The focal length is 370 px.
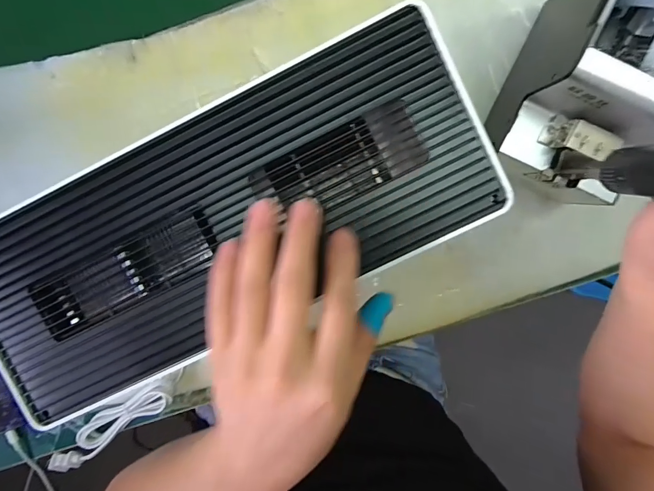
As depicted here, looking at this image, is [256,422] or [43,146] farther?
[43,146]

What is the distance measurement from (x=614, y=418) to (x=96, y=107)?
0.638 metres

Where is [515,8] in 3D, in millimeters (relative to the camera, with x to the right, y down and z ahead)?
(207, -260, 409)

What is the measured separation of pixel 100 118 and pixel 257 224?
396 mm

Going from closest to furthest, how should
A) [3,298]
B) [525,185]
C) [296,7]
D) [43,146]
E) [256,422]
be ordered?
[256,422] → [3,298] → [296,7] → [525,185] → [43,146]

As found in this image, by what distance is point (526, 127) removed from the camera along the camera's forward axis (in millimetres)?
409

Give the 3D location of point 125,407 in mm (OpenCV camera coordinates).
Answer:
(-250, 200, 463)

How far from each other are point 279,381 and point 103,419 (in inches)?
16.46

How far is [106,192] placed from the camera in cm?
23.7

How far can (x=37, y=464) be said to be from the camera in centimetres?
49.3

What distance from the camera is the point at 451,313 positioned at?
0.453m

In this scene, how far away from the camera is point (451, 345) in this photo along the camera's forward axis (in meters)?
0.738

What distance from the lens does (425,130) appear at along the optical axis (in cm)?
22.8

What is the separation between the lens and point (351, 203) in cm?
23.0

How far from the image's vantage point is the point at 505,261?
1.492 feet

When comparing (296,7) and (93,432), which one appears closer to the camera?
(296,7)

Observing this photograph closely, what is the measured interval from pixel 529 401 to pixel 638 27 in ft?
1.984

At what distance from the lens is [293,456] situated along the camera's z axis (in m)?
0.209

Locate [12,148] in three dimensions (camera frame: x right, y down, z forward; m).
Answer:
(-0.417, -0.129, 0.484)

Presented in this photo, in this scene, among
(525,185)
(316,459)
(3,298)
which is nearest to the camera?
(316,459)

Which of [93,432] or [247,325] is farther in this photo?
[93,432]

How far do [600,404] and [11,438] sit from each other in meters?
0.672

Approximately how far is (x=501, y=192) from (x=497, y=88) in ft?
0.795
